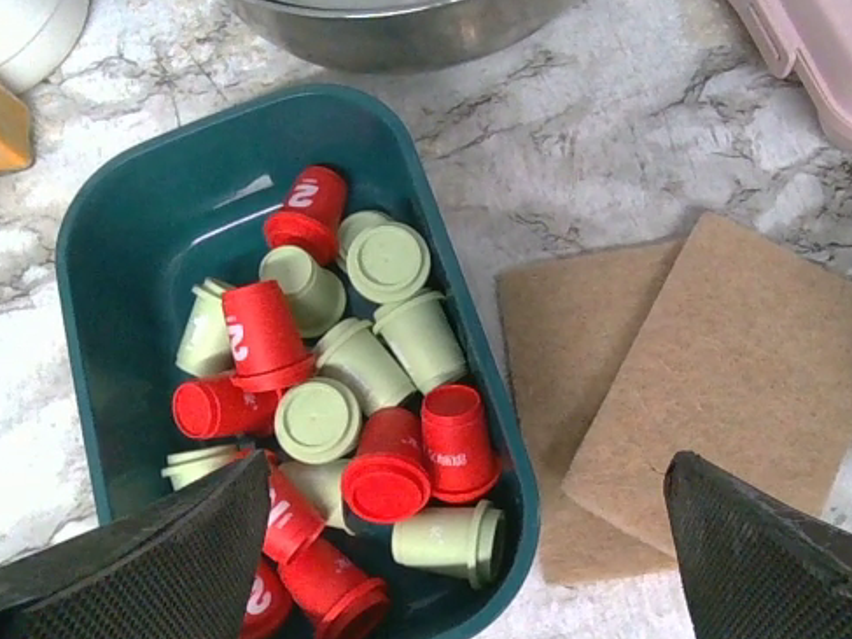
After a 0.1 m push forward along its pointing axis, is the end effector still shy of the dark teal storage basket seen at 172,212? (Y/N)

Y

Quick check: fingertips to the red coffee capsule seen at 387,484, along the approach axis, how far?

0.065 m

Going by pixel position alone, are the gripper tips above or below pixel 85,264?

below

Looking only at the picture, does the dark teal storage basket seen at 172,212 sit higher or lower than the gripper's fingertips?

higher

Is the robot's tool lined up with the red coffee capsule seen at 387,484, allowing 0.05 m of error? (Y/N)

N

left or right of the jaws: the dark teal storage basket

left

